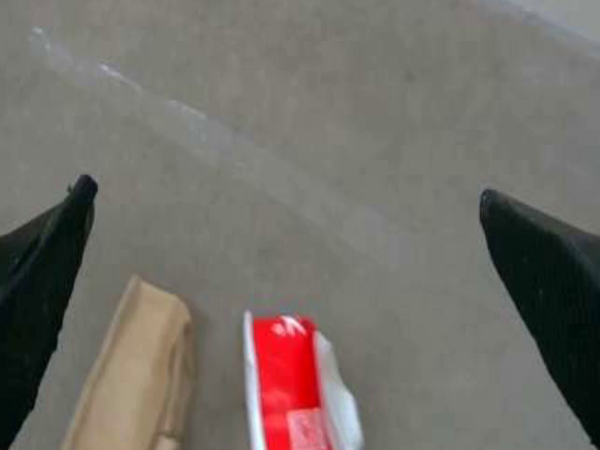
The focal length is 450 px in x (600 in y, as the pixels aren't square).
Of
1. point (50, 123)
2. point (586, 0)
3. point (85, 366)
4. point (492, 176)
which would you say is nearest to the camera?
point (85, 366)

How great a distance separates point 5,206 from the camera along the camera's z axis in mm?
421

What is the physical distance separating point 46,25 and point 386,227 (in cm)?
44.6

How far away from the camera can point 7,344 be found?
0.08 m

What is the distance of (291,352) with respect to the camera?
41.9 centimetres

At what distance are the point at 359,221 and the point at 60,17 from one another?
0.41 metres

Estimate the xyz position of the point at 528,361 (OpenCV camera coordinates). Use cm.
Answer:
(23.8, 10.7, 50.5)

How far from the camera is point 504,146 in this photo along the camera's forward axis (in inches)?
25.17

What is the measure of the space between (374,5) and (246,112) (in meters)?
0.27

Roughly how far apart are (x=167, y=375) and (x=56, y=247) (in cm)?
28.1

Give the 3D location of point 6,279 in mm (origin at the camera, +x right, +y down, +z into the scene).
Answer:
(-54, 8, 80)

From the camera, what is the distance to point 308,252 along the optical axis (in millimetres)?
492

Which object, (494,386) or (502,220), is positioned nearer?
(502,220)

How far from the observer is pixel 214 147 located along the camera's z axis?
517 mm

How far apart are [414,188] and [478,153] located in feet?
0.38

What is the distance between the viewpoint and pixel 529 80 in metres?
0.71

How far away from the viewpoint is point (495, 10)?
0.77m

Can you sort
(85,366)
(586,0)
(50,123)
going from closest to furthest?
(85,366) → (50,123) → (586,0)

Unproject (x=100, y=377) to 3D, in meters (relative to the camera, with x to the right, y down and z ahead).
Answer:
(-0.161, 0.093, 0.358)

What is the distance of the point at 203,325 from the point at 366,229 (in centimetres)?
20.4

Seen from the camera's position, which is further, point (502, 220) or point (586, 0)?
point (586, 0)

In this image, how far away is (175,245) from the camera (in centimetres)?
45.4
